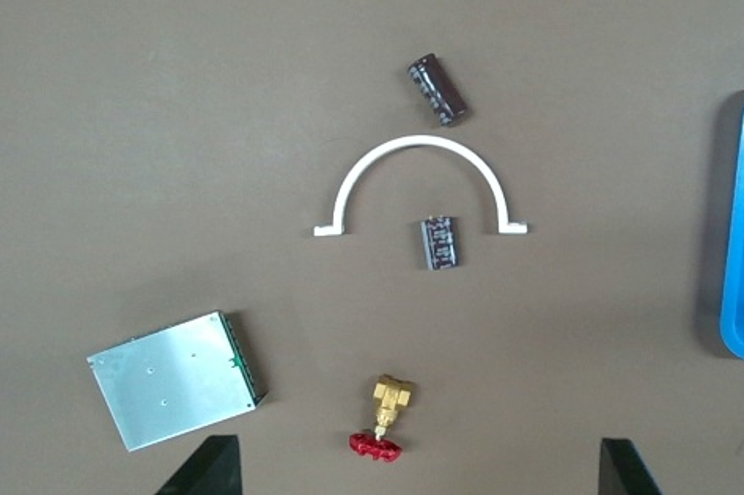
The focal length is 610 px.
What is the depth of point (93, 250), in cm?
58.5
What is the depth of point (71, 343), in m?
0.594
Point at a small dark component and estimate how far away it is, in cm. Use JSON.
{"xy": [427, 69], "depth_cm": 55.1}
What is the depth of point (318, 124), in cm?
57.9
